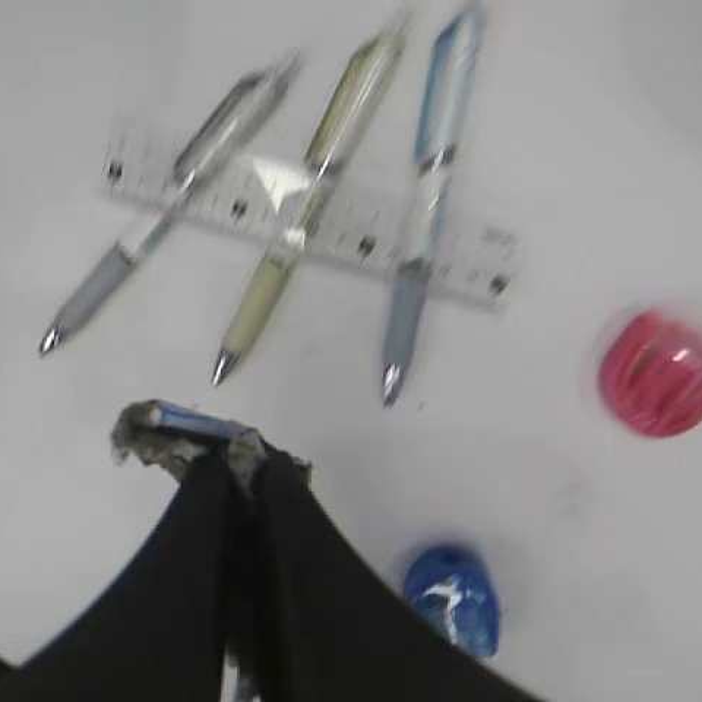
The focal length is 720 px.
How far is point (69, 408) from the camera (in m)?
0.309
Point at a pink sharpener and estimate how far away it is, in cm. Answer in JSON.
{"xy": [655, 372], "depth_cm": 25.8}
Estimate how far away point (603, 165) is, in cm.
26.3
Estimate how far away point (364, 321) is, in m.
0.285
